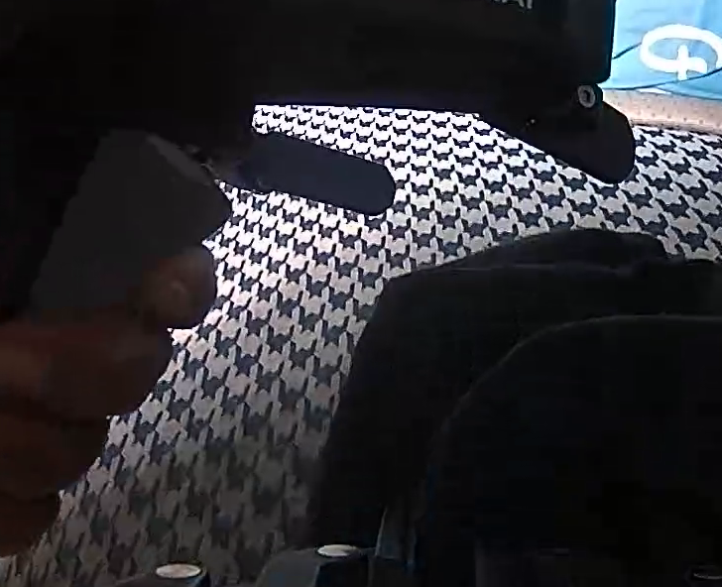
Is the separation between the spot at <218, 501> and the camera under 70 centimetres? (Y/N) Y
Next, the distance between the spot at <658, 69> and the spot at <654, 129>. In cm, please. Straight line: 4.5 centimetres.
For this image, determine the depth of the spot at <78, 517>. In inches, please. 15.6 inches from the camera.
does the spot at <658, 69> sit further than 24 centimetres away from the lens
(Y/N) Y
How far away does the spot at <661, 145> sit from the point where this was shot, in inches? It's 19.9 inches away.
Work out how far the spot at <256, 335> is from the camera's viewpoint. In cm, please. That's 51.6 centimetres.
